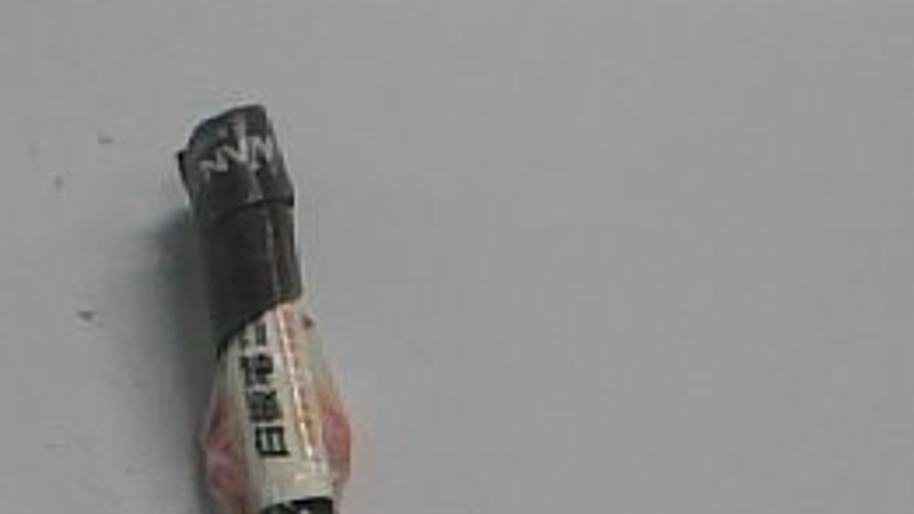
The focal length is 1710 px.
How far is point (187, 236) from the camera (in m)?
0.359
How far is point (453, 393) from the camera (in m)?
0.353
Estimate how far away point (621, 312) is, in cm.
35.7
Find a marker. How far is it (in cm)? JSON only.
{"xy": [274, 438], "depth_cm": 32.3}
